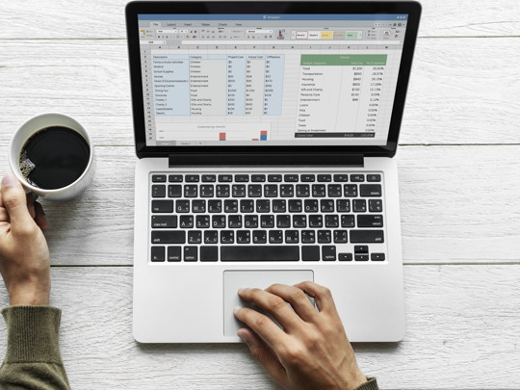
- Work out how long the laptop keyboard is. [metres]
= 0.268
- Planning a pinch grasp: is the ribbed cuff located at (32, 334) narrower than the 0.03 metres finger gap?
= No.
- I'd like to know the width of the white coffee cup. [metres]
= 0.094
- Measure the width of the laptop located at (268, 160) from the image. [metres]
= 0.302
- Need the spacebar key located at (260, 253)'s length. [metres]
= 0.091
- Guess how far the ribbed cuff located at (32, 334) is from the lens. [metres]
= 0.871
